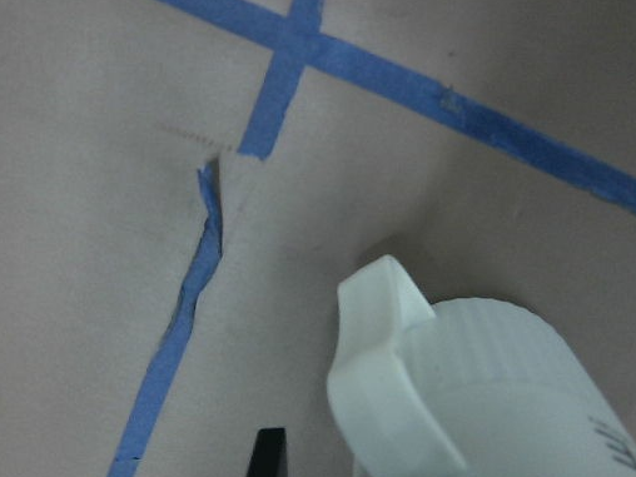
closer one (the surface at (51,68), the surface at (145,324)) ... The surface at (51,68)
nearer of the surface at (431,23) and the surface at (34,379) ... The surface at (431,23)
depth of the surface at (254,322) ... 0.204 metres
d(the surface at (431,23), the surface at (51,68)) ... 0.114 metres
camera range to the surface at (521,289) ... 0.193 metres
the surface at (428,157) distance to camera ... 0.180 metres
